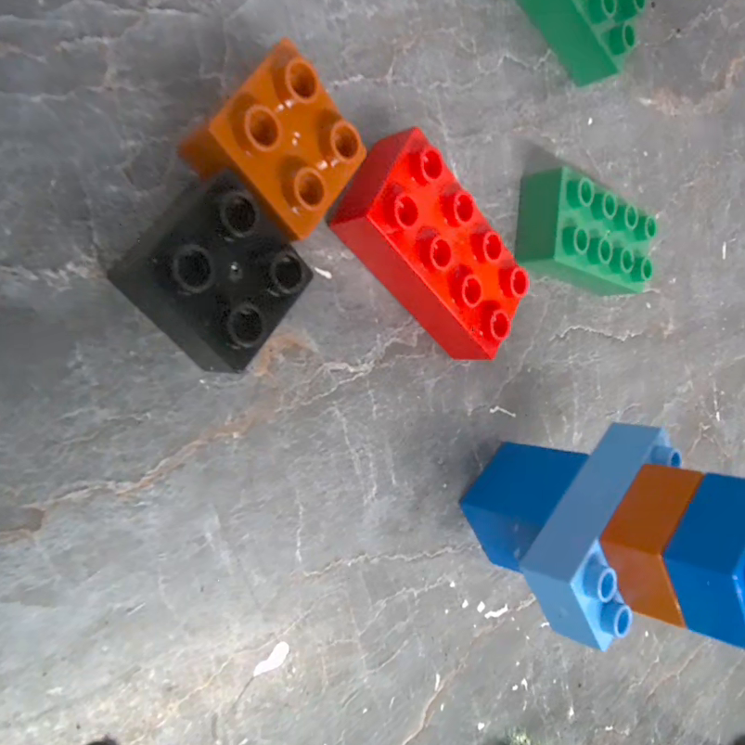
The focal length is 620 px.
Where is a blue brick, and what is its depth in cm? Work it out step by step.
Position in the image: (511, 497)
Endpoints: (482, 547), (543, 447)
Apparent span = sqrt((543 - 482)**2 + (547 - 447)**2) = 117 px
Actual span ~ 4.1 cm
Depth = focal length * actual span / apparent span = 620 * 4.1 / 117 = 21.7 cm
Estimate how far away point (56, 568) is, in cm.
13.9
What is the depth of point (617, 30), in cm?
23.4
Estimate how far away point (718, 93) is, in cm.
34.1
